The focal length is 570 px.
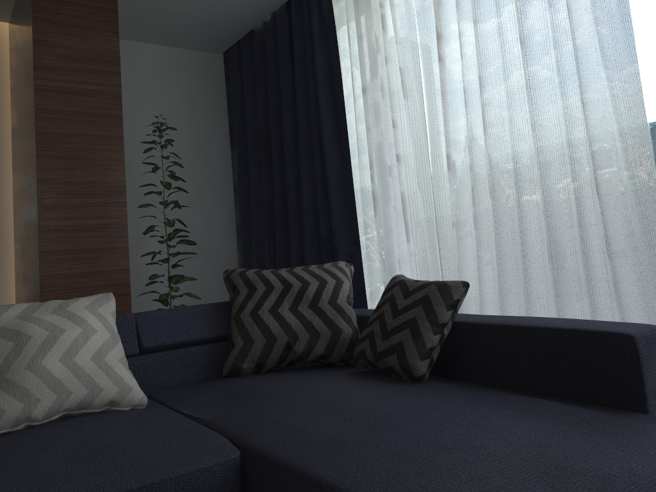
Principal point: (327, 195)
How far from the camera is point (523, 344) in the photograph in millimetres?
1762

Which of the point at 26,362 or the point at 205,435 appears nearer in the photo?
the point at 205,435

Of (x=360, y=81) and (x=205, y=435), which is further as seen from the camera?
(x=360, y=81)

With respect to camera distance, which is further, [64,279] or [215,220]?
[215,220]

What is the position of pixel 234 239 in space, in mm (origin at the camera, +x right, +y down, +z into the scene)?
(-773, 363, 4693)

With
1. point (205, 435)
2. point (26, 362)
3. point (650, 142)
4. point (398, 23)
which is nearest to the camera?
point (205, 435)

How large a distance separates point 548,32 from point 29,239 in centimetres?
291

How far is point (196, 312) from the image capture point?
2.41 m

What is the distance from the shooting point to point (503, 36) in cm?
259

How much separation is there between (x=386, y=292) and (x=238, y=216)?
8.55ft

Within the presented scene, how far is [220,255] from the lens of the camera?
15.1 feet

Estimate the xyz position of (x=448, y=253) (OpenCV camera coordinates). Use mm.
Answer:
(616, 297, 2903)

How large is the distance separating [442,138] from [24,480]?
230cm

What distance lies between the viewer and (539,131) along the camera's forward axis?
241cm

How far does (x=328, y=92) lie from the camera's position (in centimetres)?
365

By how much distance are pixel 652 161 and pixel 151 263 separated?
3.04 metres

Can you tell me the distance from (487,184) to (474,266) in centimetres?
41

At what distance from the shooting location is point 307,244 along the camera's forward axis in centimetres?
376

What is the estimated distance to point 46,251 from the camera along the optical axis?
294cm

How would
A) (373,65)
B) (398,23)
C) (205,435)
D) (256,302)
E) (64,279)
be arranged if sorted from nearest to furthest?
(205,435) → (256,302) → (64,279) → (398,23) → (373,65)

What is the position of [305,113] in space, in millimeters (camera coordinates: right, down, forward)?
(-154, -554, 3832)

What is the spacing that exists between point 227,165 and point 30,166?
71.0 inches

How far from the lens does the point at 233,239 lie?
4.69 metres
